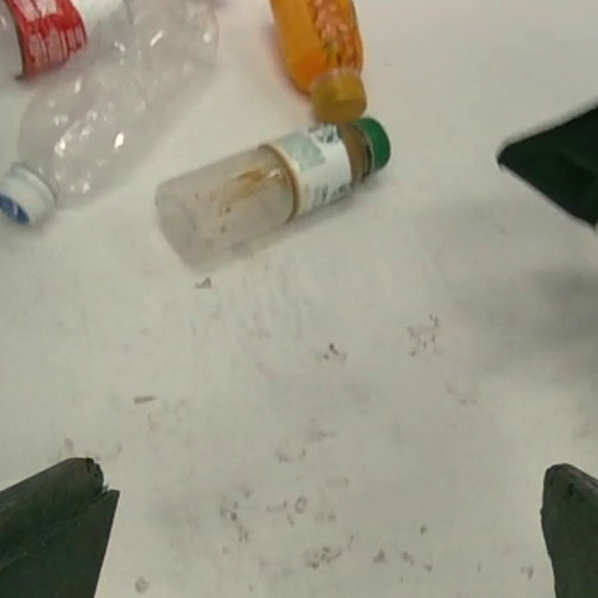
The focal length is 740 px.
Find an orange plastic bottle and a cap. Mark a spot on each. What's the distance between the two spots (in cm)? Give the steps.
Orange plastic bottle: pixel (327, 19), depth ≈ 54.1 cm
Cap: pixel (26, 199), depth ≈ 44.4 cm
Offset across the image ≈ 23.8 cm
Depth offset = 54.1 - 44.4 = 9.7 cm
Total distance = √(offset across the image² + depth offset²) = √(23.8² + 9.7²) = 25.7 cm
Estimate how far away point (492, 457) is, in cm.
48.3
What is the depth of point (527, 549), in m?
0.460
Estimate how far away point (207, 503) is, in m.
0.422
